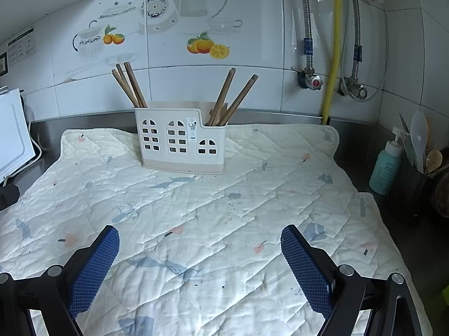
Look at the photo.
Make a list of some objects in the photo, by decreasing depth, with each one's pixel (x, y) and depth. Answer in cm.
1. white plastic utensil holder: [173, 136]; 42.5 cm
2. brown wooden chopstick: [135, 85]; 38.7 cm
3. brown wooden chopstick: [225, 118]; 38.4 cm
4. brown wooden chopstick: [123, 83]; 37.7 cm
5. brown wooden chopstick: [220, 101]; 34.8 cm

